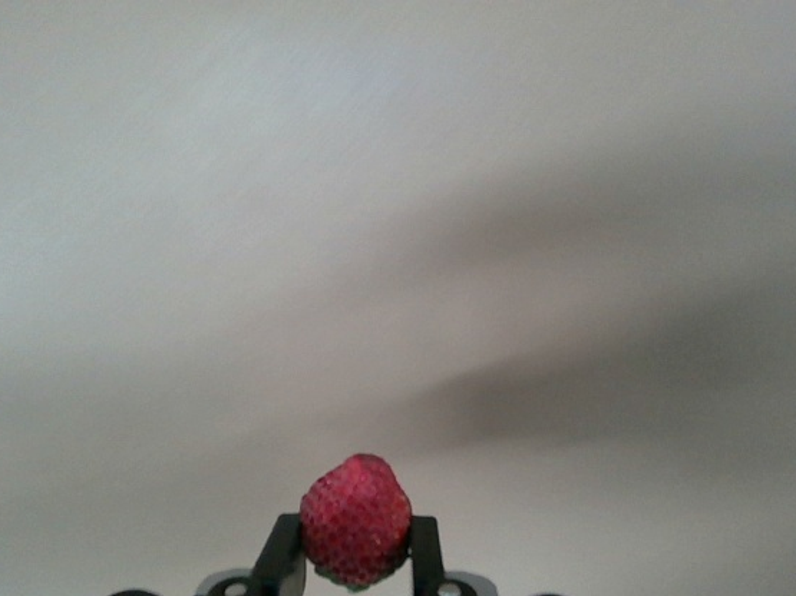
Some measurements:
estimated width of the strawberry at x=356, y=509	31 mm
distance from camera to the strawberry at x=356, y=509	146 mm
